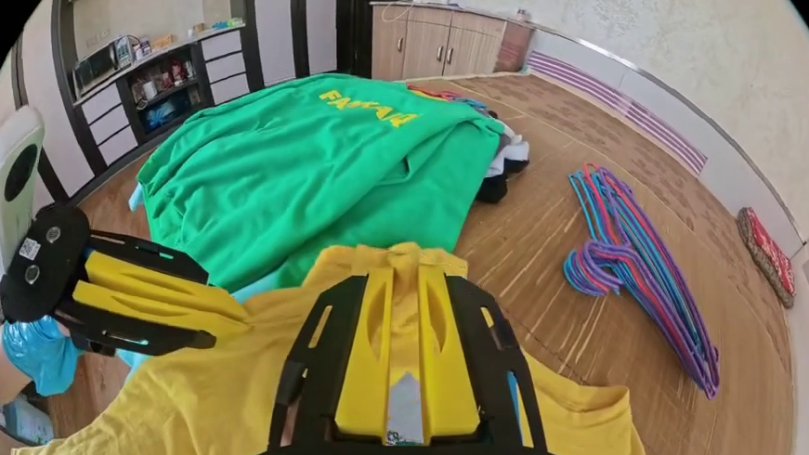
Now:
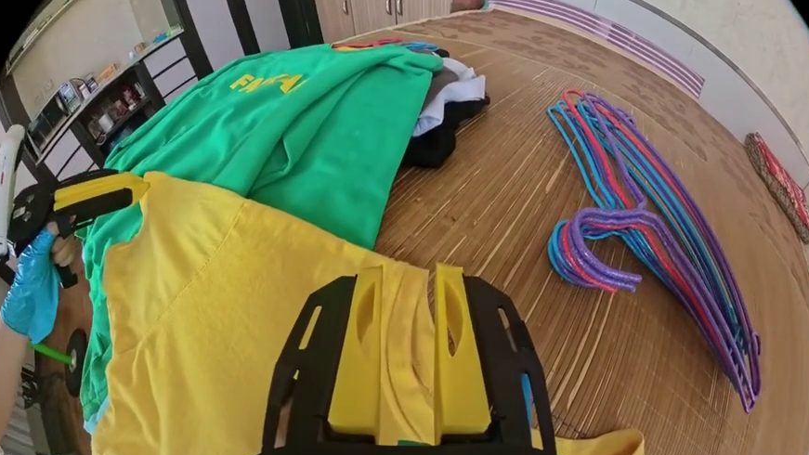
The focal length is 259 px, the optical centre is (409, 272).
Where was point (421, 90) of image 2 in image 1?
[492, 148]
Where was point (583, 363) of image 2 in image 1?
[584, 339]
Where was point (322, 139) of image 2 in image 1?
[430, 166]
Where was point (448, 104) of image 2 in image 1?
[505, 160]
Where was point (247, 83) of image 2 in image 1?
[335, 98]
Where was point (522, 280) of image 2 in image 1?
[546, 283]
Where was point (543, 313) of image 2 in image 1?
[558, 306]
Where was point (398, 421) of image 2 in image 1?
hidden
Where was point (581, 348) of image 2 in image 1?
[583, 330]
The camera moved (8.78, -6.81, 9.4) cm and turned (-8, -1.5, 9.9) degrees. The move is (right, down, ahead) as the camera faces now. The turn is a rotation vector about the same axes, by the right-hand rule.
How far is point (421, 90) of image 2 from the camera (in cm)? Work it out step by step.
Match in image 1: (492, 148)
Lens distortion: too large to triangulate
Depth by eye: about 24.2 cm
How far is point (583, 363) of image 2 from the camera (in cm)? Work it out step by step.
Match in image 1: (584, 339)
Lens distortion: too large to triangulate
Depth by eye: about 17.6 cm
